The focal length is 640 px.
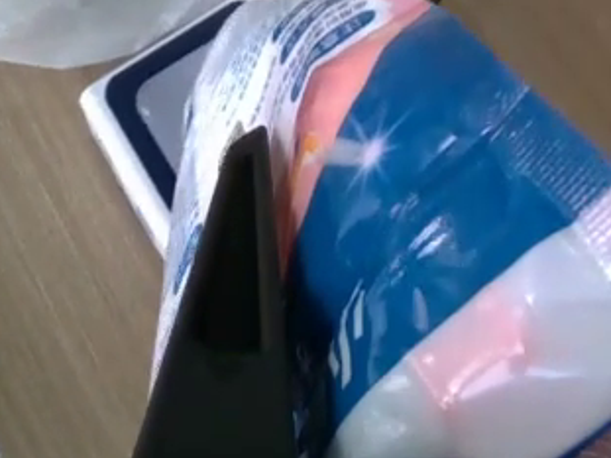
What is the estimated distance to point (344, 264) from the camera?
0.09m

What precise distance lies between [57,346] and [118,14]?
0.18 metres

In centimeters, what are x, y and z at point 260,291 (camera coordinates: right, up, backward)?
(-0.7, -0.9, -9.3)

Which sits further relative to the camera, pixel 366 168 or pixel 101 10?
pixel 101 10

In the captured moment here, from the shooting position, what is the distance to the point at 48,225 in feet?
1.06

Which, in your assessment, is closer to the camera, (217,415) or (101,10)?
(217,415)

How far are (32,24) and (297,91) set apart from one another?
0.838 feet

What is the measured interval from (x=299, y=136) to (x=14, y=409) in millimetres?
269

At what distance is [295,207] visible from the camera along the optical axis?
0.10 metres

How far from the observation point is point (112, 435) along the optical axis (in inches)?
12.21

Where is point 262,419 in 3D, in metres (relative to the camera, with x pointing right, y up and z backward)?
(-0.005, -0.023, -0.078)

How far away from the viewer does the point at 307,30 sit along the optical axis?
0.11 m

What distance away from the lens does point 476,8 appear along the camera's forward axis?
38.3cm

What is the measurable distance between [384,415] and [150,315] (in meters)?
0.26

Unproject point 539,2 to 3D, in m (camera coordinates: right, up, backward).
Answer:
(0.139, 0.136, -0.388)

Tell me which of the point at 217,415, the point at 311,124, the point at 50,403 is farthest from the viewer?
the point at 50,403

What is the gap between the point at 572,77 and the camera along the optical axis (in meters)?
0.38

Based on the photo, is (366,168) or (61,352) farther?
(61,352)

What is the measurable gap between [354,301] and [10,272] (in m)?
0.28

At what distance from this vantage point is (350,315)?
0.278 feet

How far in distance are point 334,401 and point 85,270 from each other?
26.7 cm

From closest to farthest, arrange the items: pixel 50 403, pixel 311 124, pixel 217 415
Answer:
pixel 217 415 < pixel 311 124 < pixel 50 403

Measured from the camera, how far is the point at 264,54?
0.412ft
